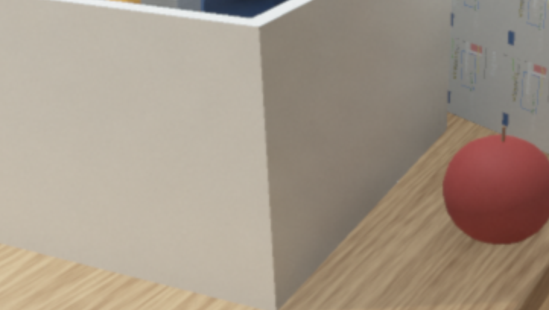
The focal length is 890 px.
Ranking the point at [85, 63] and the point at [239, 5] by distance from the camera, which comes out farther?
the point at [239, 5]
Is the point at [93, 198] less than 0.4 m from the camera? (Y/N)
N
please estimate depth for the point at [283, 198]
approx. 0.501 m
